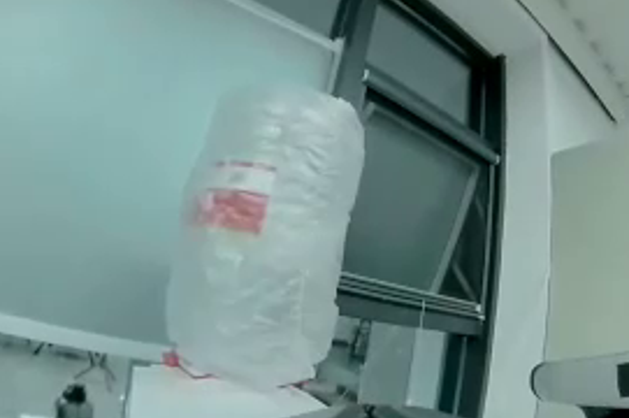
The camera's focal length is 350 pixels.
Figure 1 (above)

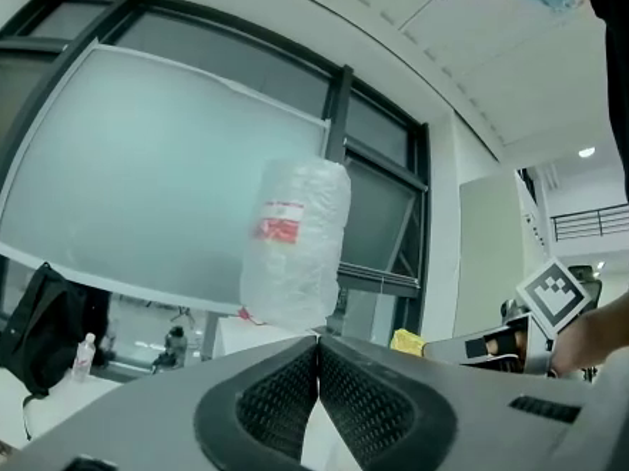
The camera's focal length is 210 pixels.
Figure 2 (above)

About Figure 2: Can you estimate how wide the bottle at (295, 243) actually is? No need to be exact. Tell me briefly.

The bottle at (295, 243) is approximately 0.27 m in width.

